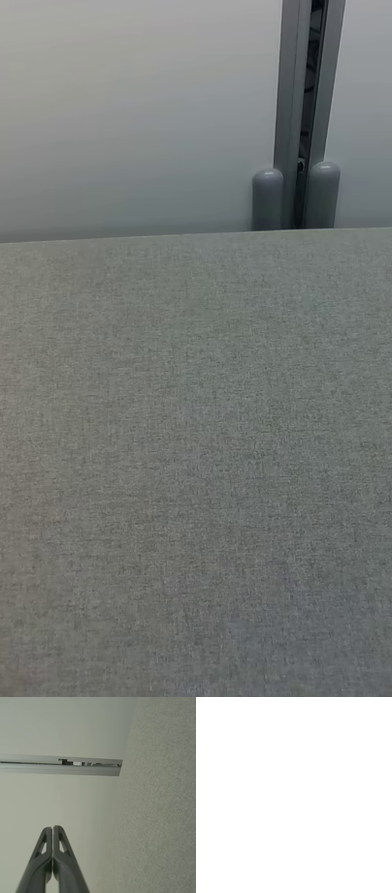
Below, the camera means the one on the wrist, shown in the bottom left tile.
depth of the grey fabric table at (194, 816) (centimetres):
20
distance between the surface at (17, 745) and the grey fabric table at (194, 816) (centimetres):
60
Euclidean distance the surface at (177, 789) to the surface at (190, 820) (centimetres):
4
the surface at (144, 792) camera depth (centimetres):
29
nearer of the surface at (190, 820) and the surface at (17, 745):
surface at (190, 820)
viewer distance to the surface at (149, 822) (centimetres):
27
